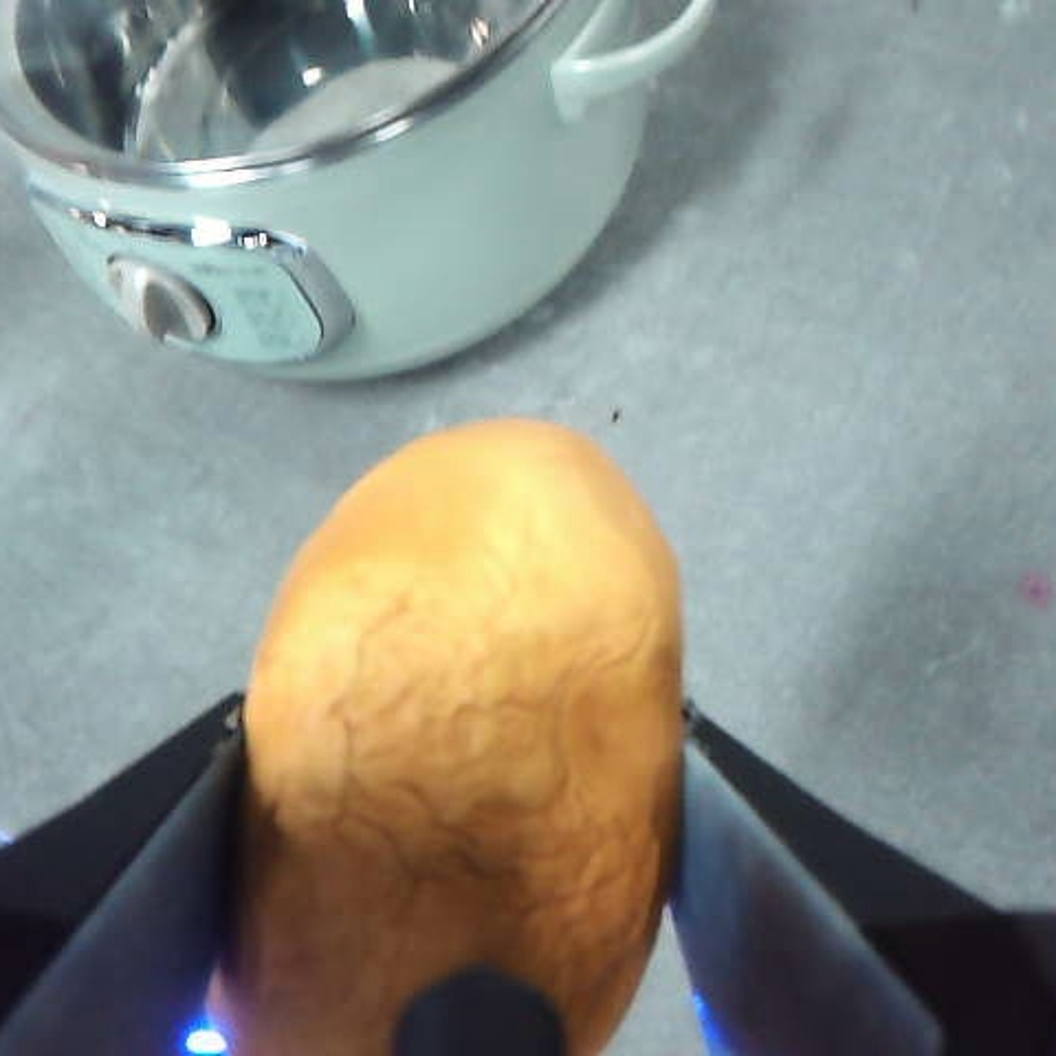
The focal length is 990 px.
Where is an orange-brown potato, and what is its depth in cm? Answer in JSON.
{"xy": [460, 716], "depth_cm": 9.5}
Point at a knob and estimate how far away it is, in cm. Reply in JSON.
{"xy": [157, 302], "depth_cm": 34.6}
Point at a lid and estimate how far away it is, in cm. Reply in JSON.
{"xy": [124, 89], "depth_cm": 40.7}
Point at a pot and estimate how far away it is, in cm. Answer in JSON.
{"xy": [304, 188], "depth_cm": 30.4}
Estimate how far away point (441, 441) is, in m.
0.12
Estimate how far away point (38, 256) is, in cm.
48.2
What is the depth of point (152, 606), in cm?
39.9
